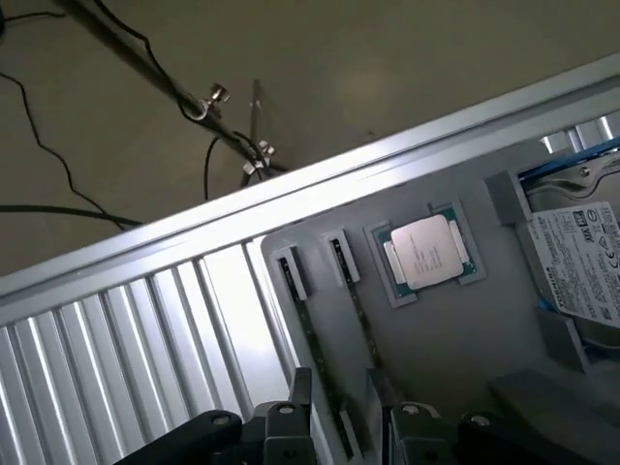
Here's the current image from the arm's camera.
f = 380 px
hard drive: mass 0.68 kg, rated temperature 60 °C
How big is the depth gap between pixel x=41, y=54 and the ram near x=310, y=340? Say it as you would aloud.
nine hundred seventy-eight millimetres
I want to know how far pixel x=318, y=267 is from the camera. Say it as you would aloud.
two hundred sixty-six millimetres
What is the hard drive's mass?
The hard drive's mass is 0.68 kg.
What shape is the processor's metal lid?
Roughly square with rounded corners
Not the pixel distance, the real one: how far is the hard drive near x=580, y=256 from the ram near x=310, y=340? Say it as you would aloud.
one hundred sixty-six millimetres
Tell me whether the hard drive near x=580, y=256 is closer to the camera than the spot near x=455, y=348. Return a boolean.
true
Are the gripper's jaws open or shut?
The gripper's jaws are open.
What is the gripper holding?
The gripper doesn't appear to be holding anything.
